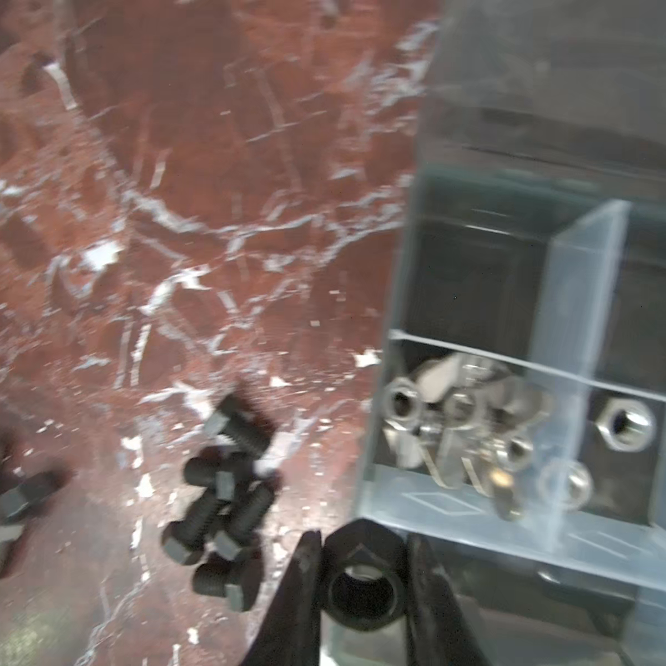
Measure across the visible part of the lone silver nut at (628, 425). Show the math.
Physical size ≈ 2.8 cm
Edge pixels: (595, 425), (655, 425)
Apparent size = 655 - 595 = 60 px
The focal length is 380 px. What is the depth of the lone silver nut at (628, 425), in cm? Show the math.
Depth = focal length × physical size / apparent size = 380 × 2.8 / 60 = 17.7 cm
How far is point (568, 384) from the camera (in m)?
0.14
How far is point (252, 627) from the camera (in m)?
0.21
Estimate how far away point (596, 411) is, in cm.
18.9
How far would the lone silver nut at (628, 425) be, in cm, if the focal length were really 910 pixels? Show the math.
Depth = focal length × physical size / apparent size = 910 × 2.8 / 60 = 42.5 cm
